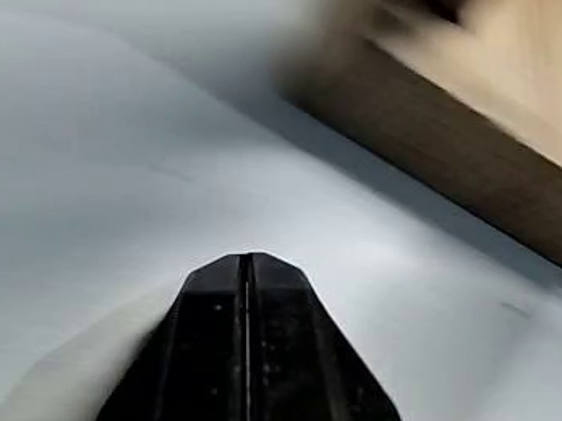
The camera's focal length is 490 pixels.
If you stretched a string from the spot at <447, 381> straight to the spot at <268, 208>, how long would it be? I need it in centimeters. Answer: about 5.4 centimeters
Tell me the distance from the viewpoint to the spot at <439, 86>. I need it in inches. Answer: about 4.8 inches
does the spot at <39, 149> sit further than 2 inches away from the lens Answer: yes
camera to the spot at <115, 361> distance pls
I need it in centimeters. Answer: about 7.8 centimeters
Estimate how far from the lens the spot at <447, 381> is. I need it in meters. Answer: about 0.110 meters
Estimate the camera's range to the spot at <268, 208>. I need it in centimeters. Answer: about 10.9 centimeters
